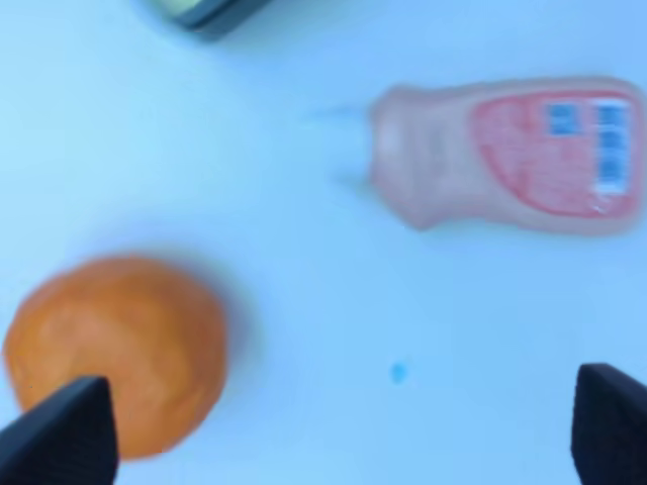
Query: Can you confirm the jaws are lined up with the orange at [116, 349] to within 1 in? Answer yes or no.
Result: No
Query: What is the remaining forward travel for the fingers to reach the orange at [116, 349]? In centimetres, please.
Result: 6.3 cm or so.
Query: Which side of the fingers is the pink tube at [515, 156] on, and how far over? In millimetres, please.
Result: Probably 62 mm right.
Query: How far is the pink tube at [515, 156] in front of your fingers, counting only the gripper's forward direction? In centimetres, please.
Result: Approx. 10.6 cm.
